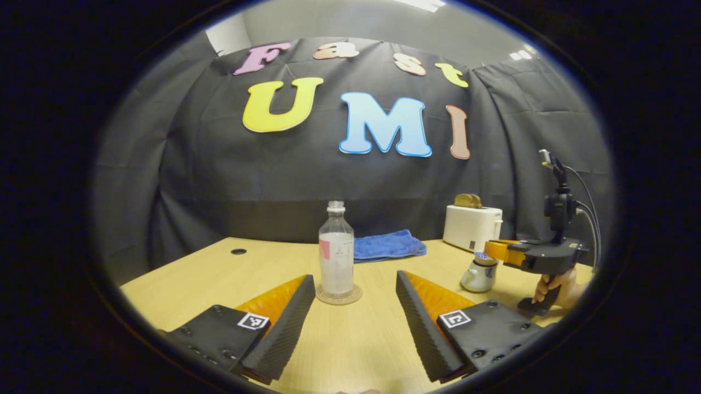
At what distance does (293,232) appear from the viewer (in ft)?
2.137

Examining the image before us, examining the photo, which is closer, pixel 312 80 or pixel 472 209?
pixel 472 209

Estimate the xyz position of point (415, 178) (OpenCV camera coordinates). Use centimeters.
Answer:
(26.7, -10.4, 68.5)

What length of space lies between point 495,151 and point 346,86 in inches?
37.62

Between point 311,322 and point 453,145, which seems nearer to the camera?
point 311,322

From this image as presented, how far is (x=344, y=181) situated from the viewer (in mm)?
651

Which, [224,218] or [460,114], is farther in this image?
[460,114]

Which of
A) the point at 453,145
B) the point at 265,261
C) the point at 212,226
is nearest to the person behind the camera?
the point at 265,261

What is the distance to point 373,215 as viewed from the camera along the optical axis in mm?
675

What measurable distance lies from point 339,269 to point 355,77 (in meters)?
0.870

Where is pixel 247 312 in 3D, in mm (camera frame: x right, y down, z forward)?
(-58, 71, 65)

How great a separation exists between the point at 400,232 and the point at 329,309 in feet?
1.580

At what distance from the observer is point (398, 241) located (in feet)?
2.030

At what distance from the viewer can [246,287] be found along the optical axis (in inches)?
12.09

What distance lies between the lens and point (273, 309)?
0.266 ft

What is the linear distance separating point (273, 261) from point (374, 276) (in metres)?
0.310

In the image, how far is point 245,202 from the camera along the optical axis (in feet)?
2.001

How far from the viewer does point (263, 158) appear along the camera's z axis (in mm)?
606

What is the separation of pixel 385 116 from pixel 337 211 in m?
0.578

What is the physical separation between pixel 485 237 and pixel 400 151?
0.500 meters

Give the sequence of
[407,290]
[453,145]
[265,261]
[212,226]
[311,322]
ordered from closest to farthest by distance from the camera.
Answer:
[407,290] < [311,322] < [265,261] < [212,226] < [453,145]

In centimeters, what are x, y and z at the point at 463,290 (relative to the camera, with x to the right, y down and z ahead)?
(25.3, 23.0, 28.2)

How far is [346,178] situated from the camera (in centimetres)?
65.1
